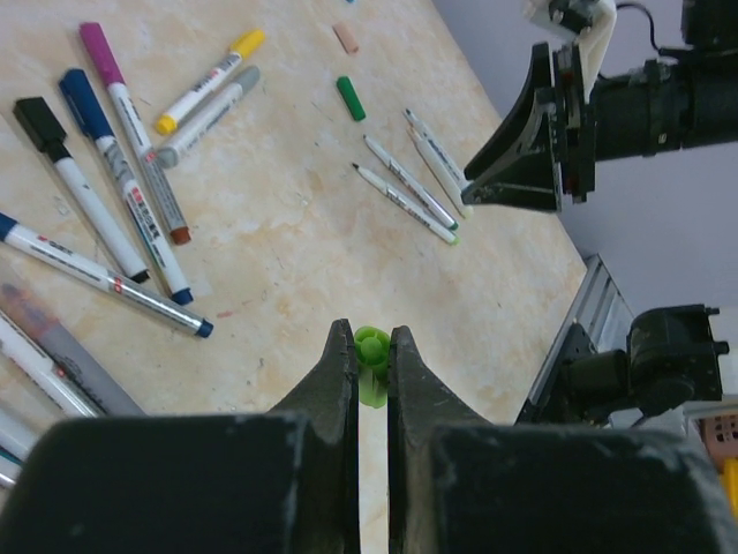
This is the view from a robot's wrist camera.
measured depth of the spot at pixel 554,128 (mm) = 293
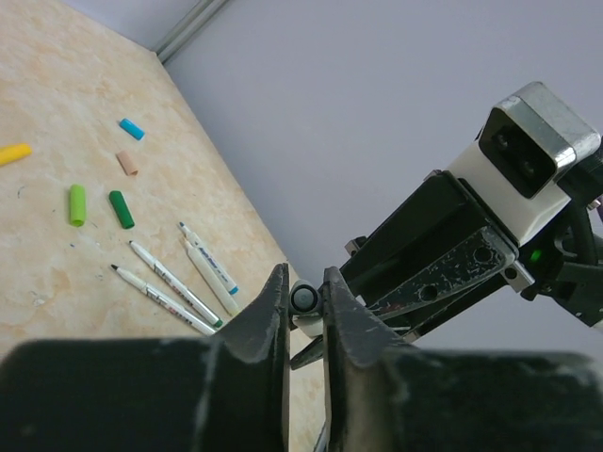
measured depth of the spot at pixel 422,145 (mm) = 655
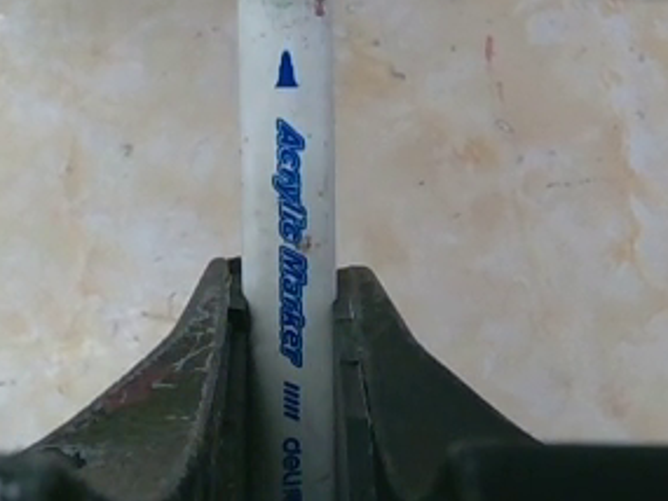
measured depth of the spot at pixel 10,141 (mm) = 330
